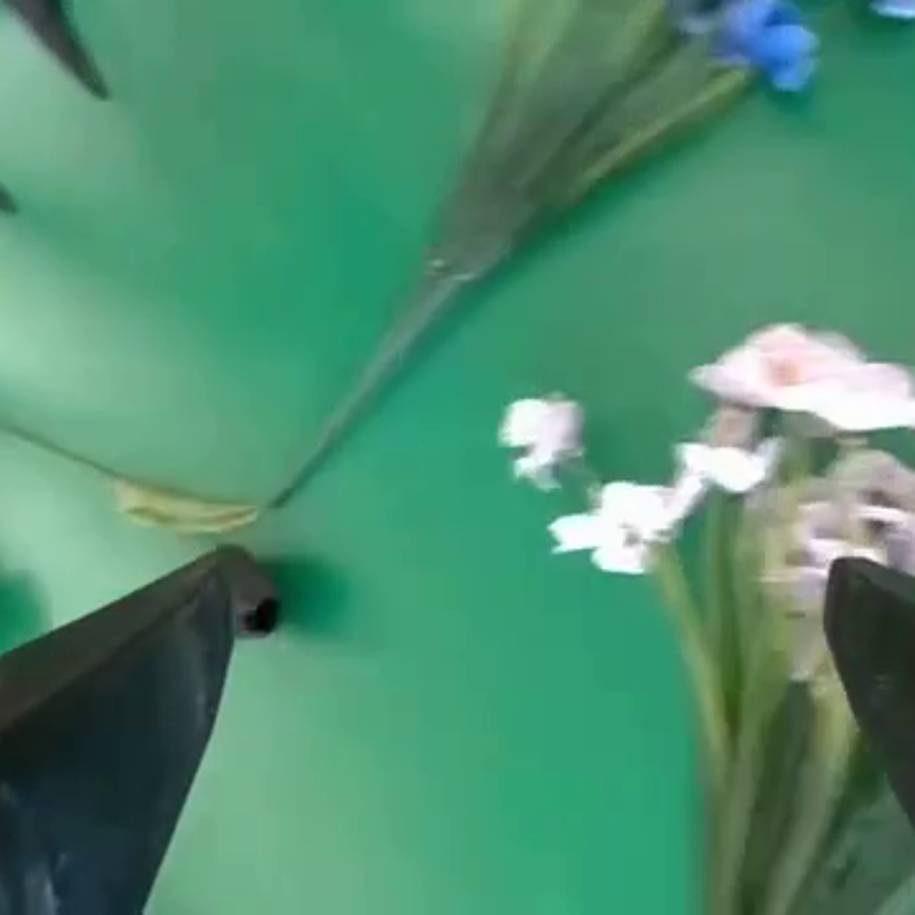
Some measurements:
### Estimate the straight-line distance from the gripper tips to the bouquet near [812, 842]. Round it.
Approximately 0.17m

